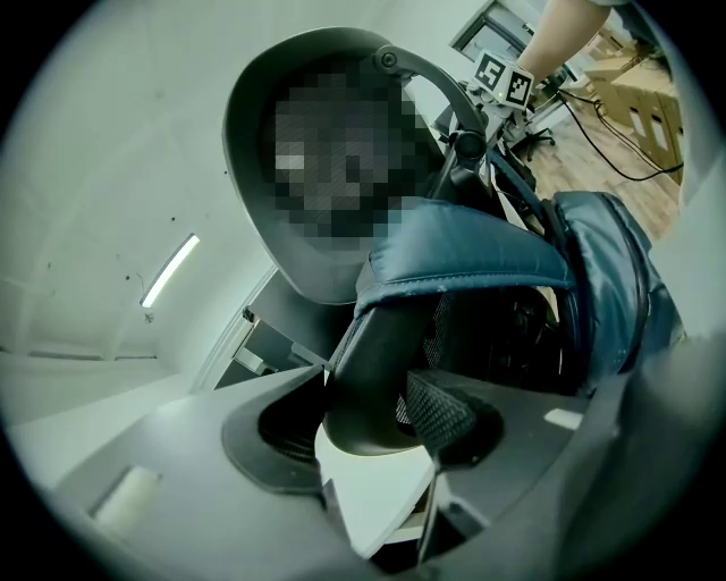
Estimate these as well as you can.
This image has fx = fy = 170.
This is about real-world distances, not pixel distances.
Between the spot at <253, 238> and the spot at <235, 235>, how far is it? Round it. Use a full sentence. The vector from the spot at <235, 235> to the spot at <253, 238> has a length of 37 cm.
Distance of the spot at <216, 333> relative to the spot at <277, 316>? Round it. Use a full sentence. Measured in 3D, the distance from the spot at <277, 316> to the spot at <216, 333> is 300 cm.
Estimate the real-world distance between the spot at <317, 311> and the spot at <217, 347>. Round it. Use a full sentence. Measured in 3D, the distance from the spot at <317, 311> to the spot at <217, 347> is 301 cm.
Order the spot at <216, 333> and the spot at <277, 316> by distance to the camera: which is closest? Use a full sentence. Measured from the camera, the closer of the spot at <216, 333> and the spot at <277, 316> is the spot at <277, 316>.
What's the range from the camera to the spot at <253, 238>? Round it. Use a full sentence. The distance from the camera to the spot at <253, 238> is 299 cm.
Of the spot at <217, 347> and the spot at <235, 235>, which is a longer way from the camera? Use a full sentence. Checking the spot at <217, 347> against the spot at <235, 235>, the farther from the camera turns out to be the spot at <235, 235>.
